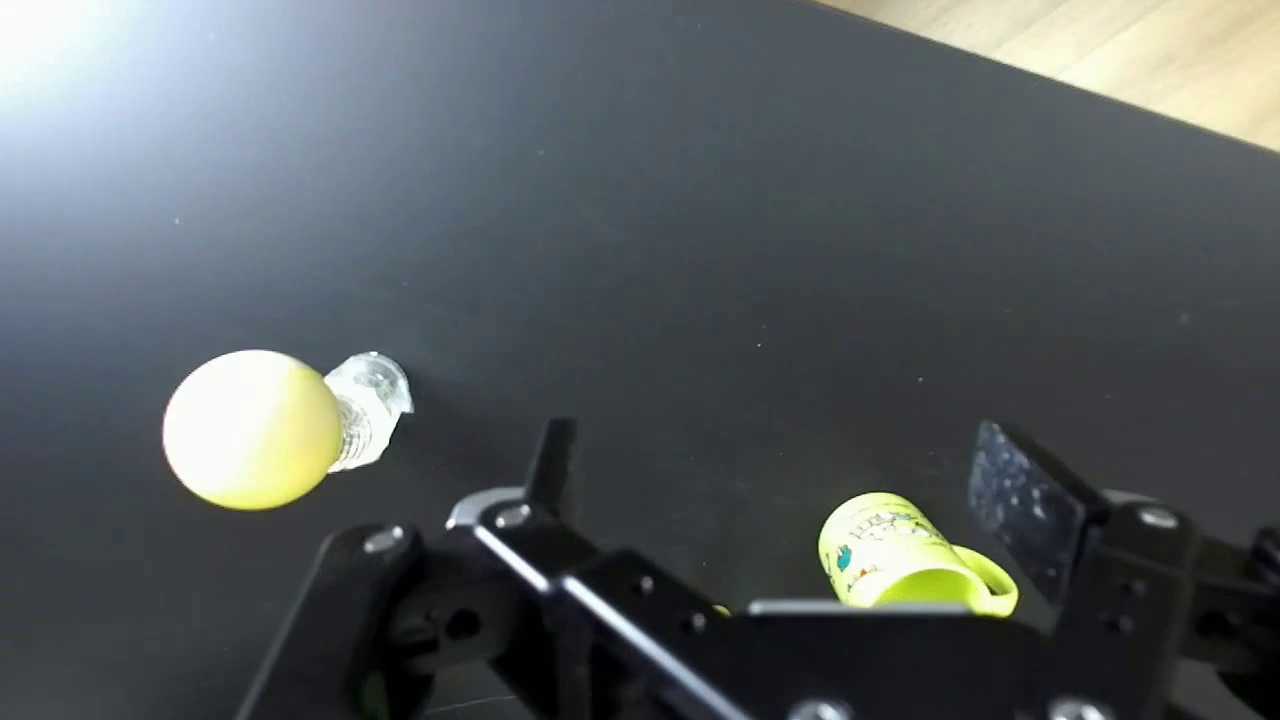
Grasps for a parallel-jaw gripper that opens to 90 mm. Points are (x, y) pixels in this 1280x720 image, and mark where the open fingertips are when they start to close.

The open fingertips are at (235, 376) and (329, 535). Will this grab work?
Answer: No

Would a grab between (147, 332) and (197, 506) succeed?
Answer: No

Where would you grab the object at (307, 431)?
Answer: [[206, 346], [281, 511]]

